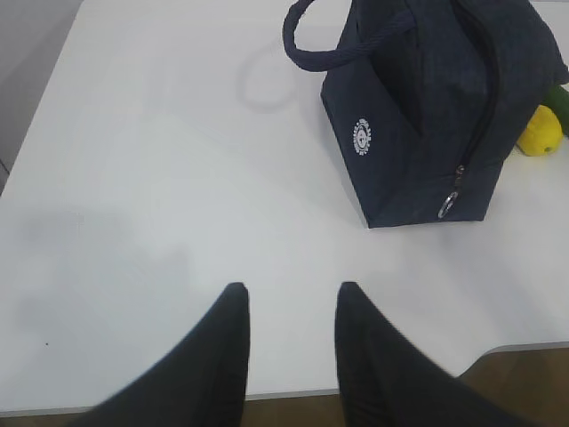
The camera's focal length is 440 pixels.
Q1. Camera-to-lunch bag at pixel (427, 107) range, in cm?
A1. 30.9 centimetres

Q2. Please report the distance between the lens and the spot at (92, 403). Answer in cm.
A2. 31.7 centimetres

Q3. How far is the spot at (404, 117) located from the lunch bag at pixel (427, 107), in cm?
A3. 2.9 centimetres

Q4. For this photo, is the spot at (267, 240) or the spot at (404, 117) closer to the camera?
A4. The spot at (404, 117)

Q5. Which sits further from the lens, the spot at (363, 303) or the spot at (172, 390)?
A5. The spot at (363, 303)

